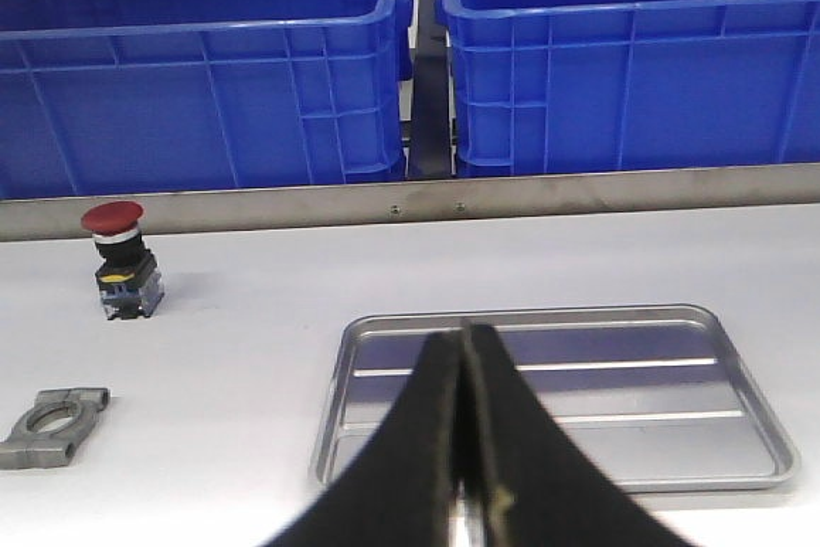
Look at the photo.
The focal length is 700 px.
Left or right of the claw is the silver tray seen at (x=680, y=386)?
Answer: right
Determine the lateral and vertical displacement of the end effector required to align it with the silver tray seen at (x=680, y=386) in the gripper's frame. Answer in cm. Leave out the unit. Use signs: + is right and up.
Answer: 12.6, -17.2
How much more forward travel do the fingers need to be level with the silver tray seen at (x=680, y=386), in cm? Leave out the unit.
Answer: 23.6
